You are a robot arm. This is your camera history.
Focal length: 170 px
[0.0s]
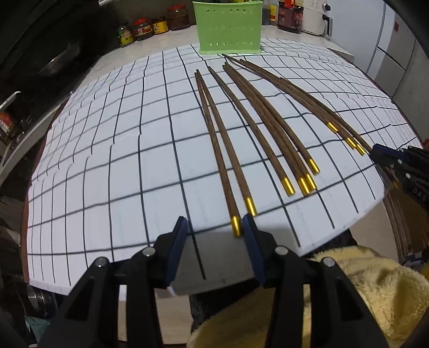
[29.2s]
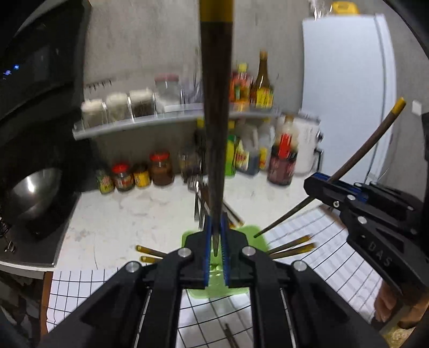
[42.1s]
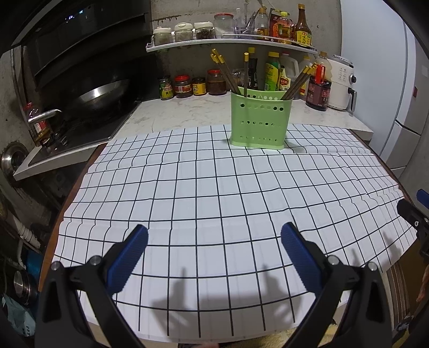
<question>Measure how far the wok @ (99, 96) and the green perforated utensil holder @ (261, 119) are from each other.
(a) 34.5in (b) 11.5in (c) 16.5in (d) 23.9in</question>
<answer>d</answer>
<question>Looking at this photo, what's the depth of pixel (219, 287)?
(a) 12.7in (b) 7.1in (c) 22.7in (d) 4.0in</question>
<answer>b</answer>
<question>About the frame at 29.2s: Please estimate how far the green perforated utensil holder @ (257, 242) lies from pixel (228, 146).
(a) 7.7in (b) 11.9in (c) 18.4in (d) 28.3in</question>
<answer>c</answer>
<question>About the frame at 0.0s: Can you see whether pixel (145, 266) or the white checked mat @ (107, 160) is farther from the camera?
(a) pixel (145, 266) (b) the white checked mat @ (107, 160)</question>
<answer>b</answer>
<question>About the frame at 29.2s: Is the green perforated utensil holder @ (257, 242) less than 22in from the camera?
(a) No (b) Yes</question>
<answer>b</answer>
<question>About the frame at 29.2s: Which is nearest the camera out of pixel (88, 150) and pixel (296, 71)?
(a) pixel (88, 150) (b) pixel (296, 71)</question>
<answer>a</answer>
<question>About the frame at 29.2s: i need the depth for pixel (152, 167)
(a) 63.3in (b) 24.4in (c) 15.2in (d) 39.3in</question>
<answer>b</answer>
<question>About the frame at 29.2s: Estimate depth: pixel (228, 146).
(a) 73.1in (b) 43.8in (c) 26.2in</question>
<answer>c</answer>
